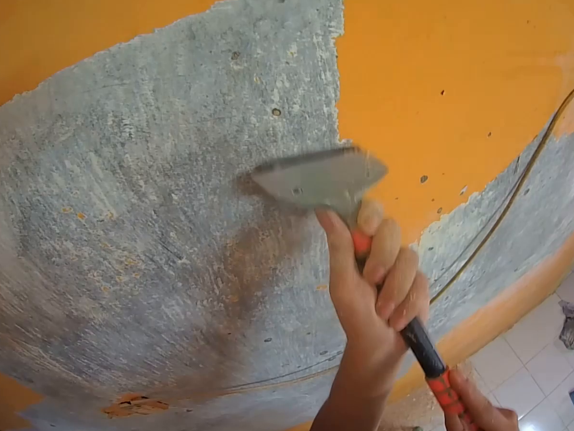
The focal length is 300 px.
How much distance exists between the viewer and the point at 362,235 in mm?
210

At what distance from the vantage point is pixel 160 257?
251 mm

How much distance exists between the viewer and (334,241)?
20.8 cm

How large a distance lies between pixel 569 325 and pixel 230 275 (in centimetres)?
236.3

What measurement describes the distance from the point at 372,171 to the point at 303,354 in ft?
1.288

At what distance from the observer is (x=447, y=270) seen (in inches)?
18.37

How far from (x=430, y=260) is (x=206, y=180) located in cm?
35.7

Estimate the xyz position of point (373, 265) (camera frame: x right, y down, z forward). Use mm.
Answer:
(60, 35, 199)

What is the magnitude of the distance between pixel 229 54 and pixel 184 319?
279 mm

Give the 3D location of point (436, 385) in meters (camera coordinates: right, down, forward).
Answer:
(0.112, 0.137, 0.184)

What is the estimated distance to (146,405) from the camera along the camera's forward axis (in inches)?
16.92

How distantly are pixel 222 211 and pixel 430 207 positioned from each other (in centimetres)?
24.1

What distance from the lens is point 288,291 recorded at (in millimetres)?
348

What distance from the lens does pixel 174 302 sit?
294mm

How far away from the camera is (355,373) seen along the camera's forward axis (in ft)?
0.750

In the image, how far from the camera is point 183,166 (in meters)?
0.206

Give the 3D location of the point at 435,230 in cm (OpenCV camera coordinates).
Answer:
(20.1, 2.1, 36.8)
